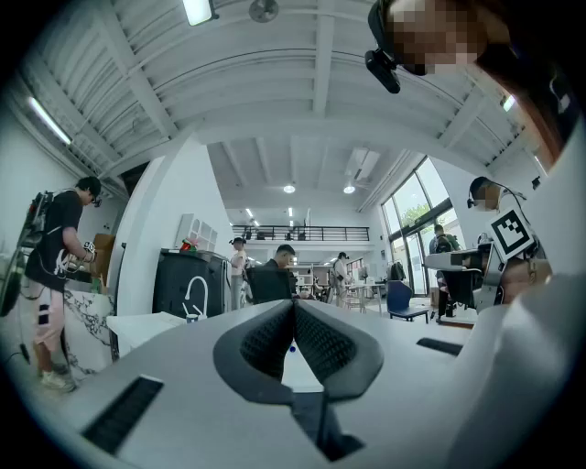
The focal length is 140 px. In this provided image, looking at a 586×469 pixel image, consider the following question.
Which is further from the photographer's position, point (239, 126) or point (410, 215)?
point (410, 215)

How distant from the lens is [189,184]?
2357 millimetres

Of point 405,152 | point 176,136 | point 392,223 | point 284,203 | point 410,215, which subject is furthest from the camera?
point 284,203

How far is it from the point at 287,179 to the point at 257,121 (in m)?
6.048

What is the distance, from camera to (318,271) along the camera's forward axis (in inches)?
272.19

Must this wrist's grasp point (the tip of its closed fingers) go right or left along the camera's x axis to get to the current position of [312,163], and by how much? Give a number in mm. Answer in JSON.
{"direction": "right", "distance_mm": 942}

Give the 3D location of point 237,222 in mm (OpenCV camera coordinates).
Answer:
(-3119, -602, 7612)

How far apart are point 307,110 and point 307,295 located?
209.6 centimetres

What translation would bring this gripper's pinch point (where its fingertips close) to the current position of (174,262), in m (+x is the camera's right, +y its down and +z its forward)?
(-1.075, 0.217, 0.914)

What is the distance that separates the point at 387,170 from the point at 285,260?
6.043 m

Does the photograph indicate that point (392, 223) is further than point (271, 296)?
Yes

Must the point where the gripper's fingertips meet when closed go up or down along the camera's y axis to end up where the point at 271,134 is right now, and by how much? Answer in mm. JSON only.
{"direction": "up", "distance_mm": 1194}

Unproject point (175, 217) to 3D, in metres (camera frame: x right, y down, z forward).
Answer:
(-2.117, -0.274, 2.076)

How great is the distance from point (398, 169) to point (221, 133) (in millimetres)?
6398

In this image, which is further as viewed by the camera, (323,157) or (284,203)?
(284,203)

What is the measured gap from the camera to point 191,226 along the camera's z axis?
7.515 feet

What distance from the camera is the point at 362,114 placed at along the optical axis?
126.2 cm

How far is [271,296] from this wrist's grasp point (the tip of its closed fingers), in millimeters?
1324

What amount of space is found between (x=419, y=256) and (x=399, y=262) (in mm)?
941

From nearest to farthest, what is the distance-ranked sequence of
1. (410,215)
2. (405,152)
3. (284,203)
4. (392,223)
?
(405,152), (410,215), (392,223), (284,203)

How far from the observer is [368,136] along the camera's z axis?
1.366 m

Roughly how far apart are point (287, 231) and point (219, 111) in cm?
653.2

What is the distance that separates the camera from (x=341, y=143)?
494.7cm

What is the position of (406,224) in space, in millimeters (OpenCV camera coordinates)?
(4881, -331, 4929)

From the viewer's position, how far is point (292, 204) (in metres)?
7.430

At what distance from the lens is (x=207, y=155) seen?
2.837m

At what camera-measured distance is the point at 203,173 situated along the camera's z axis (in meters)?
2.782
